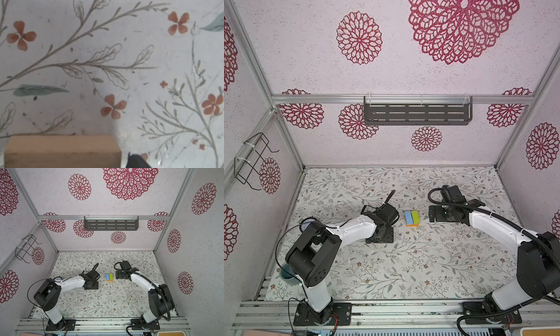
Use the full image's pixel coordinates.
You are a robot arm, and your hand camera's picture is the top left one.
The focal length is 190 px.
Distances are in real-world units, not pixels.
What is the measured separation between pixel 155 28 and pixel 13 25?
2.95 inches

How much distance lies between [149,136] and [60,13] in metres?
0.08

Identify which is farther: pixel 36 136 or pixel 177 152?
pixel 177 152

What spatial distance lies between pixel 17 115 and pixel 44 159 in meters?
0.03

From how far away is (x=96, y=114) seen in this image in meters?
0.11

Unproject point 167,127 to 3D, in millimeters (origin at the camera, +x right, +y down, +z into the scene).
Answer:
(30, 23, 125)

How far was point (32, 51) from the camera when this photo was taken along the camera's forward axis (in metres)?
0.09

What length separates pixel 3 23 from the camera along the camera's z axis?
83 mm

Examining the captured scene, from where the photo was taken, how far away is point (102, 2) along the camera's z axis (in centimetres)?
9.4

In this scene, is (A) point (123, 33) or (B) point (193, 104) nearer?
(A) point (123, 33)

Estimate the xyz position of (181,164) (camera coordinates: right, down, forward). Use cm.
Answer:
(3.9, 4.4, 13.4)

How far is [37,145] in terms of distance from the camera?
9.5cm

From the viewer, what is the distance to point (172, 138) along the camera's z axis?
12.8cm

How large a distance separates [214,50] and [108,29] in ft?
0.20

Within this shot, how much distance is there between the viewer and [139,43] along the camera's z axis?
0.11 meters

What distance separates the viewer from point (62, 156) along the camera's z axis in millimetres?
94

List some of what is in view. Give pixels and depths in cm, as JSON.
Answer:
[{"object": "mat", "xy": [73, 24], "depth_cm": 9.3}]
